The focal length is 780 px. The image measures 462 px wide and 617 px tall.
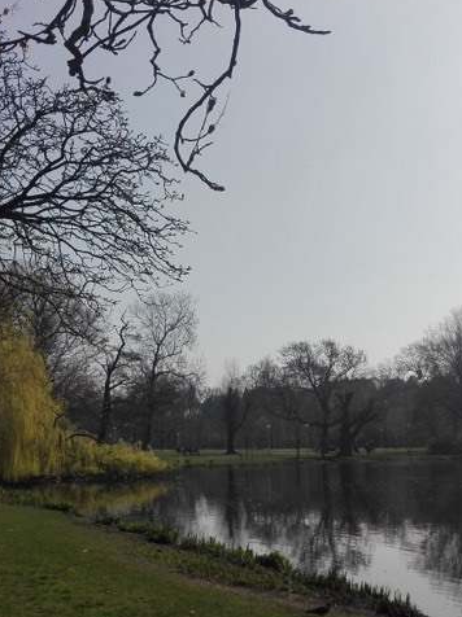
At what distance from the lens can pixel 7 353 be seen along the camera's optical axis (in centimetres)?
2978

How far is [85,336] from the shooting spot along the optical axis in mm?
6631

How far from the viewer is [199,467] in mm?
58195

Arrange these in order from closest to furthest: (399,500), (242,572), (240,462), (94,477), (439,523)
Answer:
(242,572), (439,523), (399,500), (94,477), (240,462)

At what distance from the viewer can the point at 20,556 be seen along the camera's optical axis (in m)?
12.7

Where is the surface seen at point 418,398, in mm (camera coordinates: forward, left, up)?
(78862, -19187, -9280)

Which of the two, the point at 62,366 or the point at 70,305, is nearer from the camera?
the point at 70,305

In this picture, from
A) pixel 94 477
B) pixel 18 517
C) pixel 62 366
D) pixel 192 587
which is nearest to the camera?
pixel 192 587

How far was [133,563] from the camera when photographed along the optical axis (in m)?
13.1

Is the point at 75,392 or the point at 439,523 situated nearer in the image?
the point at 439,523

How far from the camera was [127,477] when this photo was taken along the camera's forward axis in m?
41.5

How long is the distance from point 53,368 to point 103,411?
4.18 meters

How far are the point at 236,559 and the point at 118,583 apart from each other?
14.1ft

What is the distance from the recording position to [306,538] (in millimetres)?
20267

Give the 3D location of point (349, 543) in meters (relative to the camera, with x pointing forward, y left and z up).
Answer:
(19.18, -3.00, -5.95)

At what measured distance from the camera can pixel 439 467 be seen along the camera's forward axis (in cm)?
5542

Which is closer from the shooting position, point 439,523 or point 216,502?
point 439,523

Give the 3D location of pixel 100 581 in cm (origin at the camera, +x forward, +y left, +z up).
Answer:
(1086, 186, -390)

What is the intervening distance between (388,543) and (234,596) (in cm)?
941

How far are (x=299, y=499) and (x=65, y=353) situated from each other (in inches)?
865

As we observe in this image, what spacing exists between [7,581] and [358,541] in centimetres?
1126

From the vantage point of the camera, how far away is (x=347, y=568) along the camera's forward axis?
15.7 meters

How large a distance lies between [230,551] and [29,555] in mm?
4245
